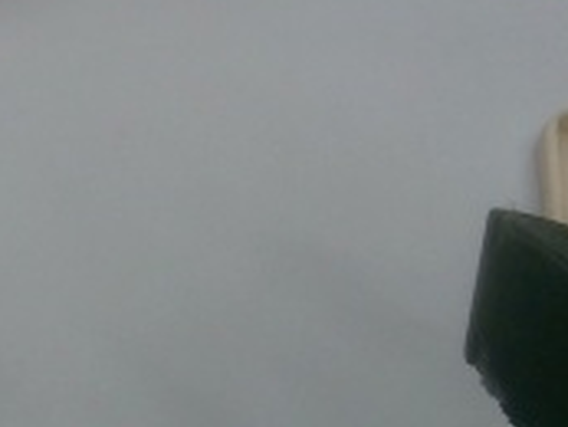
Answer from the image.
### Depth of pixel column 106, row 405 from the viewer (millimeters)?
204 mm.

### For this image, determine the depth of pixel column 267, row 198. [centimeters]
About 26.3 cm.

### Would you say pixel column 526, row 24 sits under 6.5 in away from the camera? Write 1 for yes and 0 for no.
0

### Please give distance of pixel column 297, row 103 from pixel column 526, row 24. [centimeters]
That's roughly 12.1 cm.

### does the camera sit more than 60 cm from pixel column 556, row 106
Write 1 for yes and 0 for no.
0

